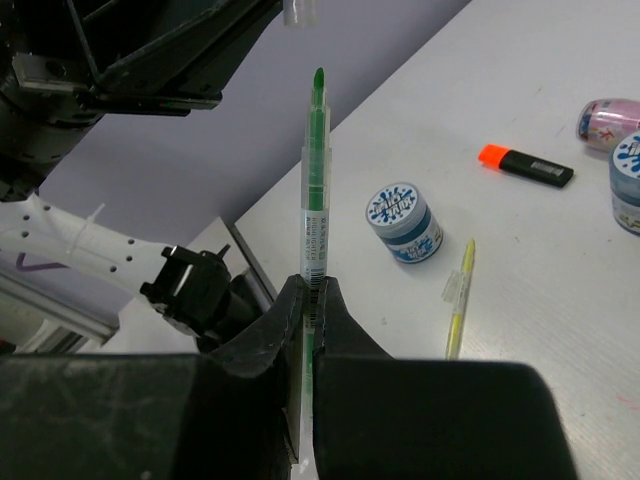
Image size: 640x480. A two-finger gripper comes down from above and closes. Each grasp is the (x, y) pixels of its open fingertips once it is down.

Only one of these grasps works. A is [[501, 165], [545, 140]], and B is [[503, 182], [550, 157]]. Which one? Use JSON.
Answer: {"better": "B", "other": "finger_hits_object"}

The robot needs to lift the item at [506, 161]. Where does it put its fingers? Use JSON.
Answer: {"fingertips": [[509, 182], [534, 154]]}

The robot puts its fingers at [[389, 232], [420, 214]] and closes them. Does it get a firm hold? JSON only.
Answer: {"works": false, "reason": "too_narrow"}

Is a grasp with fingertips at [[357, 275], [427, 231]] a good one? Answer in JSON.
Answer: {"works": false, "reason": "slips"}

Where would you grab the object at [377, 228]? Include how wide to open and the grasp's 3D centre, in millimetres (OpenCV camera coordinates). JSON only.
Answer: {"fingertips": [[371, 242], [435, 200]], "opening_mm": 84, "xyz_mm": [83, -17, 438]}

